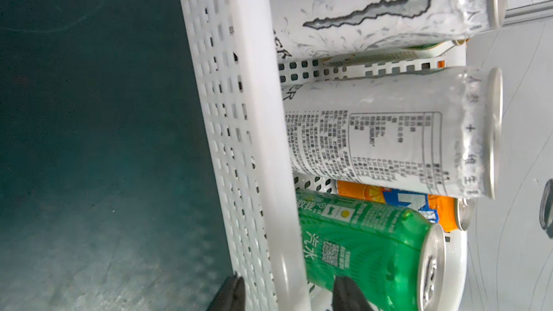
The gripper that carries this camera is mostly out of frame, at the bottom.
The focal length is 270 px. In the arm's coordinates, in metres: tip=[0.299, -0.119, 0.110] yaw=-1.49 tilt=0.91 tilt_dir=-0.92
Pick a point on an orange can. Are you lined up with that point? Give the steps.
Orange can: pixel (452, 211)
Where the gripper would land if lowered vertically: (291, 291)
Gap right in the picture: about 0.160 m
Gap up in the picture: about -0.004 m
Picture right, in the arm's axes = (cos(yaw), sin(yaw)) = (cos(-1.49), sin(-1.49)) = (0.081, -0.997)
Picture up, in the arm's axes = (-sin(yaw), cos(yaw)) = (0.997, 0.081)
Move = gap right * picture right + gap up * picture up = 0.160 * (0.081, -0.997) + (-0.004) * (0.997, 0.081) = (0.009, -0.160) m
New position = tip + move = (0.299, -0.119) + (0.009, -0.160) = (0.308, -0.279) m
Distance to move = sqrt(0.009^2 + (-0.160)^2) = 0.160 m
Lined up (within 0.02 m)? 0.160 >= 0.02, so no
